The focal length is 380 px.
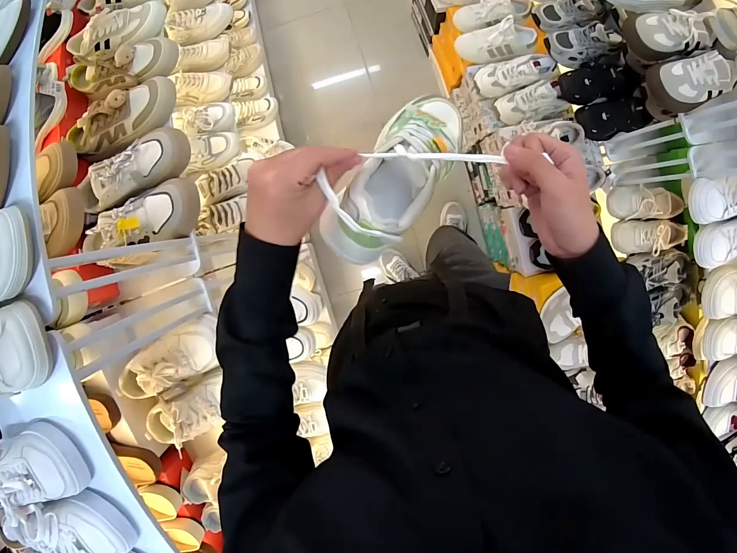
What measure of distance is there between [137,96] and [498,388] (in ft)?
2.181

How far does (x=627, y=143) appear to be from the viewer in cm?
74.0

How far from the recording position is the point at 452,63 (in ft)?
3.455

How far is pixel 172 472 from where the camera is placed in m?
0.582

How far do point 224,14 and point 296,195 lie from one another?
86.5 centimetres

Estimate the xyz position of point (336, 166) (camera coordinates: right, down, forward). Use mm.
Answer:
(-29, -98, 325)

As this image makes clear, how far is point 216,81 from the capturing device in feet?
2.626

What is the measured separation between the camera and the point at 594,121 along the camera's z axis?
2.438 ft

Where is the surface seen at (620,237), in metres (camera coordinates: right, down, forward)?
(0.643, -0.106, 0.806)

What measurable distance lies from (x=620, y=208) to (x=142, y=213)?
1.033m

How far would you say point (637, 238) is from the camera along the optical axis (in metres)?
0.772

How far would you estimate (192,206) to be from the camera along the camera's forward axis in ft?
1.799

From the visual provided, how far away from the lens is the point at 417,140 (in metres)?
0.352

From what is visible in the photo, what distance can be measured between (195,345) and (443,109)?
48.8 cm

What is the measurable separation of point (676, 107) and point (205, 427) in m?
1.002

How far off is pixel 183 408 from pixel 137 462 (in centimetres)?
15.3

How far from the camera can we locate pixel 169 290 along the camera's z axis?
1.946 feet

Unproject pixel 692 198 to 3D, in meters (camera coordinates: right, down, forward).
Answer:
(0.583, -0.148, 0.479)
